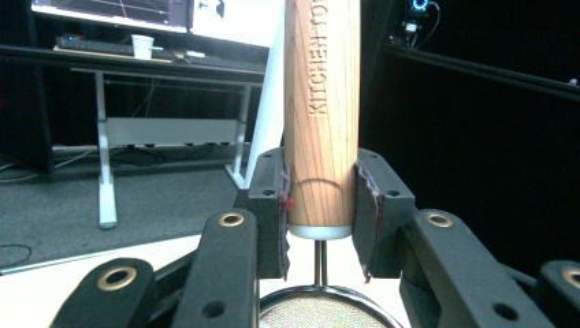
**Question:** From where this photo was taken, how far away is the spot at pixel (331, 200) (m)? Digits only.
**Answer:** 0.09

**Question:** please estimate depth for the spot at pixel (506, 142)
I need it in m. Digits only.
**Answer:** 1.08

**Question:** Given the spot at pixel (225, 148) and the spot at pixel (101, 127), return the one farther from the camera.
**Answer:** spot at pixel (225, 148)

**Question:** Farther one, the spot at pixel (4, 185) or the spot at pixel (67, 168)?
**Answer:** spot at pixel (67, 168)

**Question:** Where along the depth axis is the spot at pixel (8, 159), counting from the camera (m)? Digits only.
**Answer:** 1.61

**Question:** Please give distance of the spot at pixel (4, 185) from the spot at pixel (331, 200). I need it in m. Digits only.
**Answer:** 1.98

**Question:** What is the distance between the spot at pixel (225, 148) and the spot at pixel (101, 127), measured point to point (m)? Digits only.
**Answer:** 0.98

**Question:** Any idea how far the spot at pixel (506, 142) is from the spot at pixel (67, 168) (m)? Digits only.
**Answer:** 2.16

